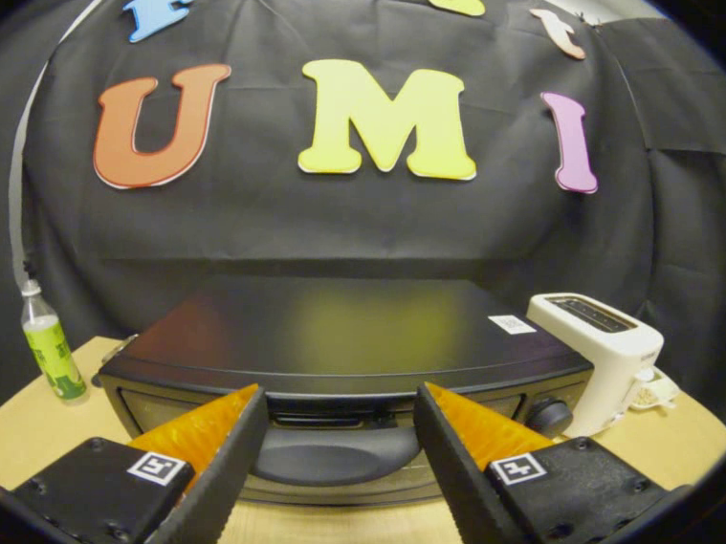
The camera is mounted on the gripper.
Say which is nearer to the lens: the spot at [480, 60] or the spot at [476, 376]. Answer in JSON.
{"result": "spot at [476, 376]"}
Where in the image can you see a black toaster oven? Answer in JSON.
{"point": [344, 342]}
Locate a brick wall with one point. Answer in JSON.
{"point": null}
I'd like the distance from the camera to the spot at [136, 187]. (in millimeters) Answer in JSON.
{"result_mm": 455}
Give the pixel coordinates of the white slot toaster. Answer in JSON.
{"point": [599, 353]}
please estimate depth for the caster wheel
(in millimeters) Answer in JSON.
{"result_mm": null}
